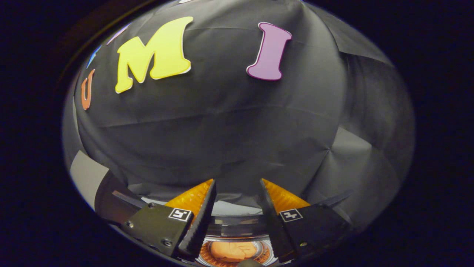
I want to know how far the point at x=331, y=78 is from the camera. (in cm) Reply in plain English. Estimated at 31 centimetres.
What is the depth value of the point at x=146, y=160? (in cm) Reply in plain English. Maybe 51 centimetres.
quick check: the point at x=257, y=67 or the point at x=251, y=173 closer to cam? Reply in plain English. The point at x=257, y=67, by the look of it.
distance from camera to the point at x=233, y=108? (in cm) Reply in plain English. 42 centimetres, roughly.
Kindly provide the distance between the point at x=334, y=149 and the point at x=233, y=108. (in cm) Reply in plain English. They're about 50 centimetres apart.
Find the depth of the point at x=334, y=149. (in cm) Reply in plain English. Estimated at 42 centimetres.
What's the distance between the point at x=257, y=67 and the point at x=279, y=111? (in cm) Reply in plain English. Approximately 21 centimetres.
Is it more than 60 centimetres from the camera to the point at x=279, y=111? No
